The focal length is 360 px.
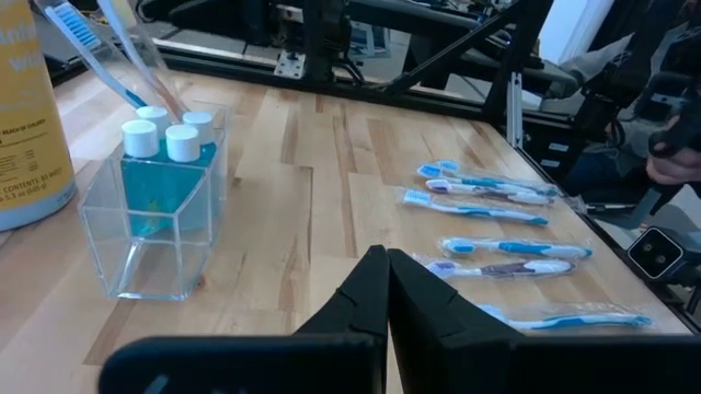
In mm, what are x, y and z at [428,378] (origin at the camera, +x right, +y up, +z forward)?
(14, -33, 65)

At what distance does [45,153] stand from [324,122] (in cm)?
36.6

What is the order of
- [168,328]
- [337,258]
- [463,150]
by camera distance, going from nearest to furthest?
[168,328] < [337,258] < [463,150]

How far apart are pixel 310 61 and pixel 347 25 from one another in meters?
0.09

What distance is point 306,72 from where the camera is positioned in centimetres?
66.4

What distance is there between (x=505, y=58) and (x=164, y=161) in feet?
2.17

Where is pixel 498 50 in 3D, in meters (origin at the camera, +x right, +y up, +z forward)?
(0.417, 0.429, 1.010)

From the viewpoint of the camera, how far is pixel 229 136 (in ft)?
1.54

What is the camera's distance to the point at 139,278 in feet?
0.87

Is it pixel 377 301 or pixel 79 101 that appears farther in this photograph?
pixel 79 101

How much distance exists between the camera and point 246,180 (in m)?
0.40

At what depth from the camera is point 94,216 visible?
8.44 inches

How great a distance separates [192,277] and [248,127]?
0.926 feet

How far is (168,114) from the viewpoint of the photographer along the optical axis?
285 mm

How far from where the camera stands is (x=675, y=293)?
1.227ft

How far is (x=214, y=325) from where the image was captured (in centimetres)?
24.6

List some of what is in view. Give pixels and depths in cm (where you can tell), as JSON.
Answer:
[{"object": "holder", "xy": [154, 213]}, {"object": "jar", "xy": [27, 109], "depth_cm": 25.2}, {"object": "toothbrushes", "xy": [484, 211], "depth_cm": 43.5}]
